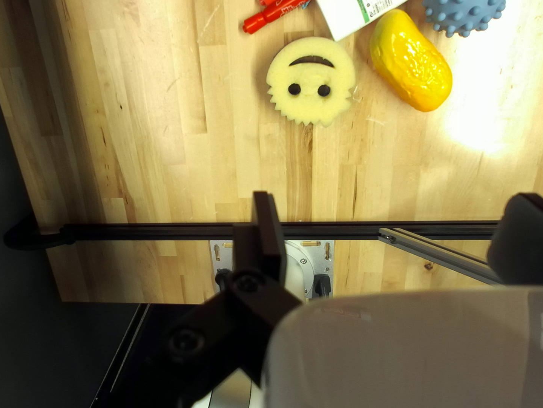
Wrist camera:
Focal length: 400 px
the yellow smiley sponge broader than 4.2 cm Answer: yes
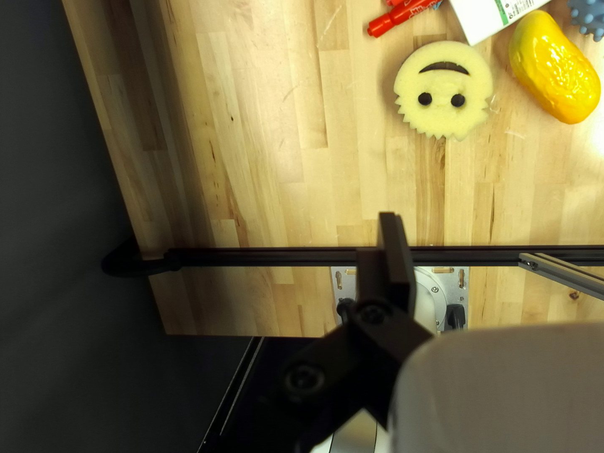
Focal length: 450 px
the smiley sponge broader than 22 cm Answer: no
